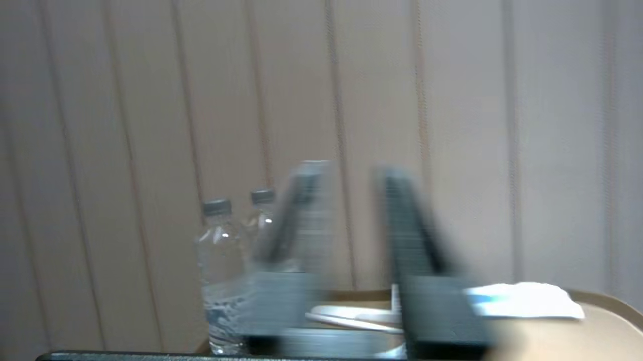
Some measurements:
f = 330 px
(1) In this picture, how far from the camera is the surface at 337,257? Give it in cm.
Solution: About 49.8 centimetres.
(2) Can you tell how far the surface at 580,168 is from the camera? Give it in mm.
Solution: Roughly 425 millimetres.
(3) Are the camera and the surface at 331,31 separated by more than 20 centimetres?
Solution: yes
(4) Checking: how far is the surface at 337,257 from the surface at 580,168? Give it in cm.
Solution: Roughly 35.0 centimetres in a straight line.
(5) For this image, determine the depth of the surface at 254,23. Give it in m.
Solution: Its depth is about 0.472 metres.
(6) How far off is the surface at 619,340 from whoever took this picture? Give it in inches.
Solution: Roughly 12.0 inches from the viewpoint.
